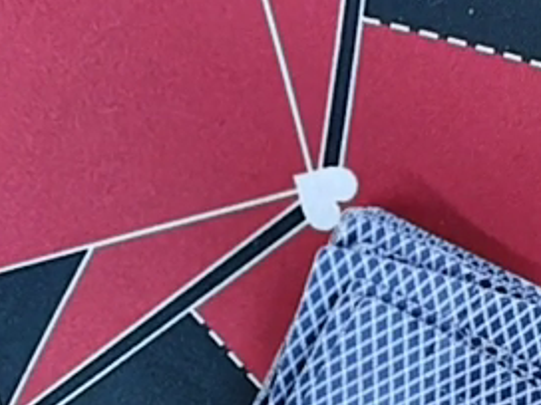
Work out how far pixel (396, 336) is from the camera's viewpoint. ~0.140 m
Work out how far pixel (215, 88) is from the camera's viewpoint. ~0.170 m
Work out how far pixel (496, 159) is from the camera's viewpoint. ~0.167 m
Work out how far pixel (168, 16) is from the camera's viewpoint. ~0.169 m
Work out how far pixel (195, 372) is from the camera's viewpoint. ~0.173 m
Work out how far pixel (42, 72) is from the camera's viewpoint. ~0.172 m
